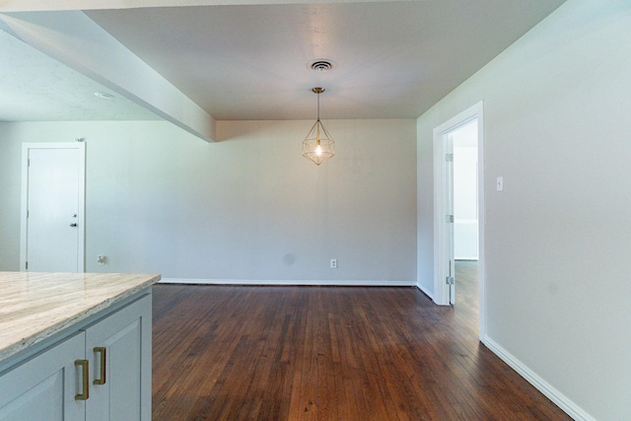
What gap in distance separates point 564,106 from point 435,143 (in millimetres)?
1850

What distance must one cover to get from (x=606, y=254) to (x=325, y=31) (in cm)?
217

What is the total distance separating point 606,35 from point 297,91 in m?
2.45

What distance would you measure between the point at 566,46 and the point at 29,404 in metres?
2.90

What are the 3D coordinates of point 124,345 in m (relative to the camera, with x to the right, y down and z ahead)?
(-0.76, 0.53, 1.14)

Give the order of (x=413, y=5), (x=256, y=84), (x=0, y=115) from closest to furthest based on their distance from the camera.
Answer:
(x=413, y=5), (x=256, y=84), (x=0, y=115)

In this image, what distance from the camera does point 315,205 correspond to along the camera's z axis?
4379 millimetres

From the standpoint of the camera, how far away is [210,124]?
13.7 ft

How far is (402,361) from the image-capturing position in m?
2.27

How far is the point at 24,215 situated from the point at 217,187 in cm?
293

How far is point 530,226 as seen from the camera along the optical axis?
2.04m

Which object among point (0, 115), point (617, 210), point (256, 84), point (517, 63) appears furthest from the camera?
point (0, 115)

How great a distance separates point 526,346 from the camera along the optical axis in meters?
2.06

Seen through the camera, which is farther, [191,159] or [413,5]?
[191,159]

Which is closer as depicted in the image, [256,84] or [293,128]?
[256,84]

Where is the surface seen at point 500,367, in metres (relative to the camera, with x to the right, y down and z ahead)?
(1.40, 1.19, 2.19)

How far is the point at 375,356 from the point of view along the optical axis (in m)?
2.34

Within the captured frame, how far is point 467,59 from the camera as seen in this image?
247 cm

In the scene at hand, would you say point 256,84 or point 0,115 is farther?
point 0,115

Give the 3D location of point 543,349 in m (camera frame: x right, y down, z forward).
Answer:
(1.51, 0.92, 1.91)

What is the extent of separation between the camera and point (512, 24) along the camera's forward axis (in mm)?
1974

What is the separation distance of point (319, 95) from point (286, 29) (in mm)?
1298

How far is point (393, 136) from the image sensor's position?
4.35 m
